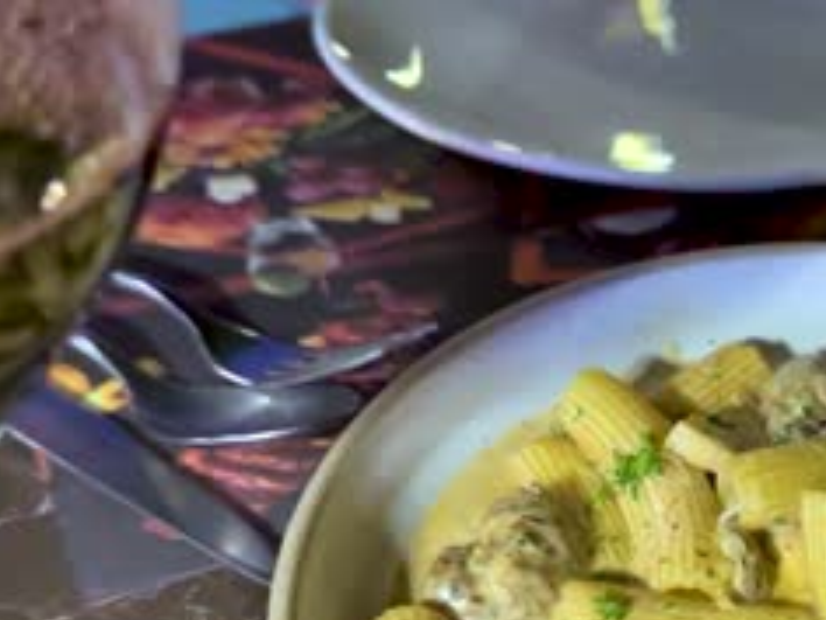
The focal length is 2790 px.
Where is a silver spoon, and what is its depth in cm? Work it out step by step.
Position in the image: (215, 404)
Opposite edges: (68, 359), (348, 418)
Apparent size = √((348 - 68)² + (418 - 359)²) = 286 px
Physical size ≈ 6.3 cm
Depth = focal length × physical size / apparent size = 2790 × 6.3 / 286 = 61.5 cm
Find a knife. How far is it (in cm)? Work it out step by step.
Position in the image: (145, 481)
Opposite edges: (19, 401), (274, 562)
Apparent size = √((274 - 19)² + (562 - 401)²) = 302 px
Physical size ≈ 6.6 cm
Depth = focal length × physical size / apparent size = 2790 × 6.6 / 302 = 61.0 cm
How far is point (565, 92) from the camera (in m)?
0.71
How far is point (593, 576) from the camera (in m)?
0.58
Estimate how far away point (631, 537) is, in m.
0.58
